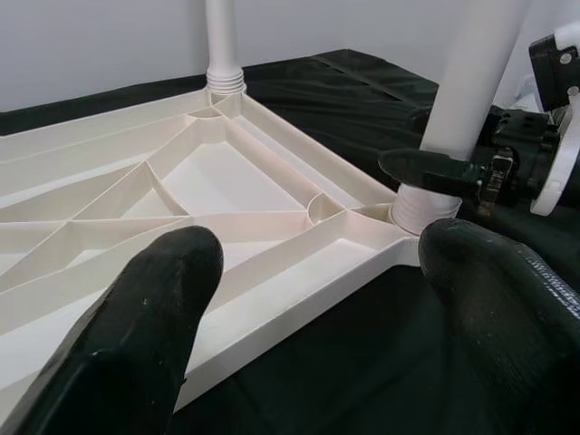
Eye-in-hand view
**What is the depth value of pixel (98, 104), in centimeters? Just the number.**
43.8

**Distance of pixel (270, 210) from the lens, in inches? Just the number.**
11.2

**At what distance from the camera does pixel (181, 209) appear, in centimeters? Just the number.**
27.2

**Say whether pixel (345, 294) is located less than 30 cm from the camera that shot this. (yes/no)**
Yes

